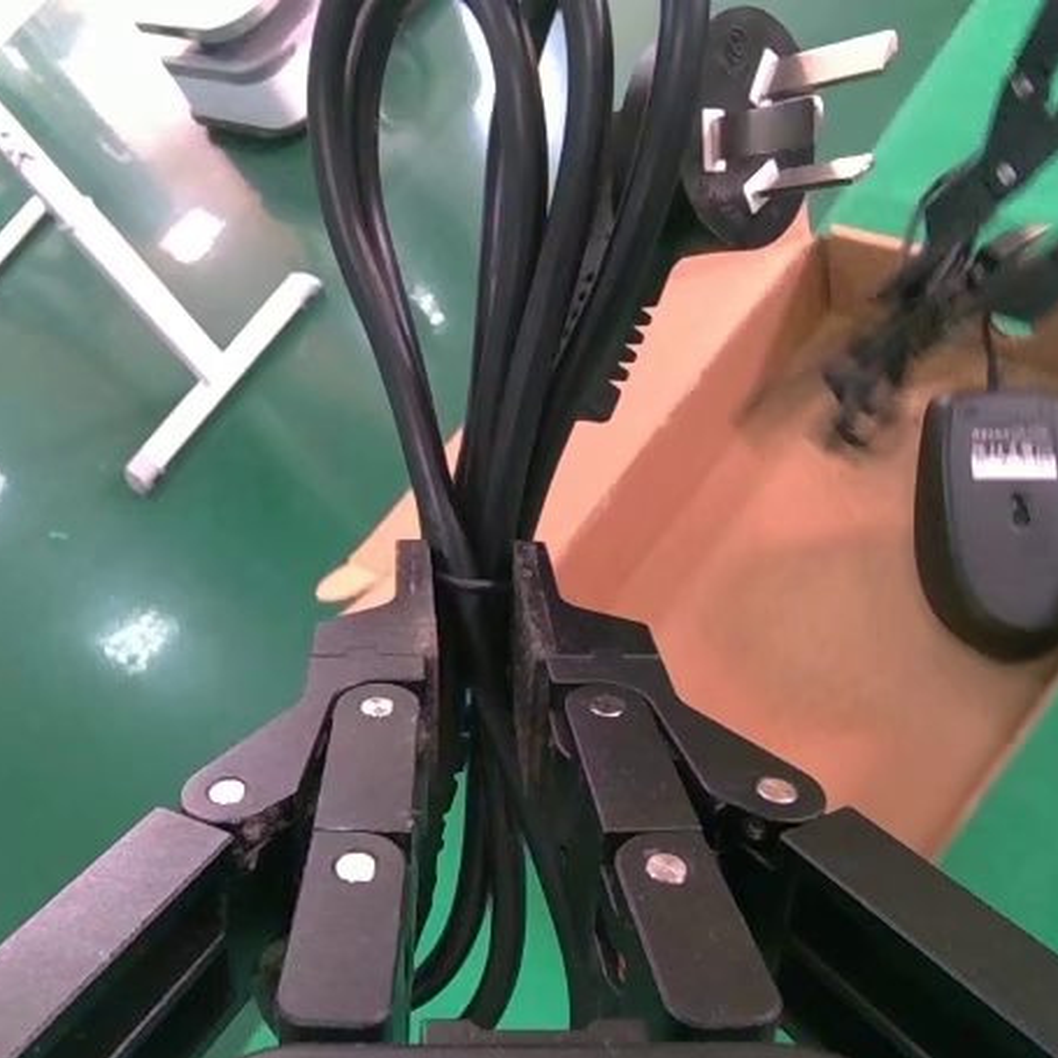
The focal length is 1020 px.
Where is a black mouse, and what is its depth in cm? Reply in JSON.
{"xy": [1003, 489], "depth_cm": 38.5}
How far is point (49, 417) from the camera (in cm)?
206.9
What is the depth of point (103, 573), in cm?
177.9
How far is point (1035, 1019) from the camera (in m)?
0.079
